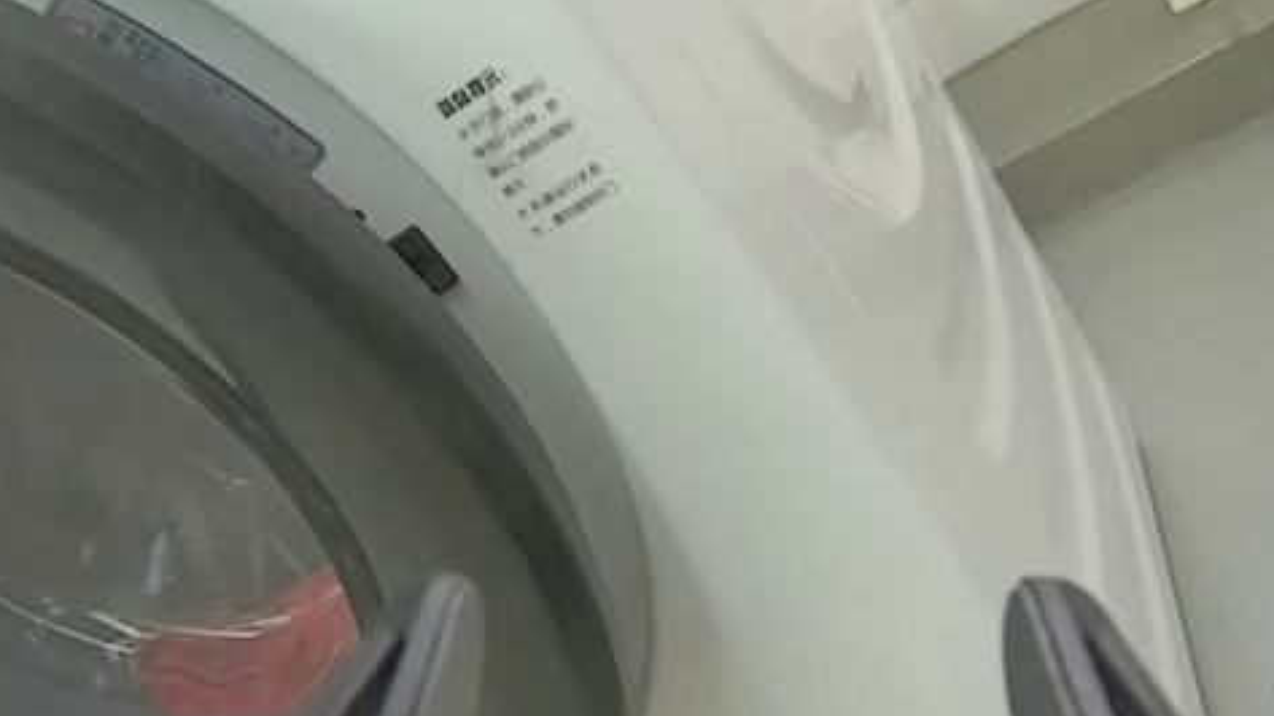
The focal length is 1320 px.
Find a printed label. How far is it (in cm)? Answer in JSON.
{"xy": [515, 125], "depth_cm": 34.1}
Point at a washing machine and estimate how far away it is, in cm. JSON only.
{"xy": [12, 138], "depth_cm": 31.1}
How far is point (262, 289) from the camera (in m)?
0.318
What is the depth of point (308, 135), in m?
0.358
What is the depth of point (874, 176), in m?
0.500
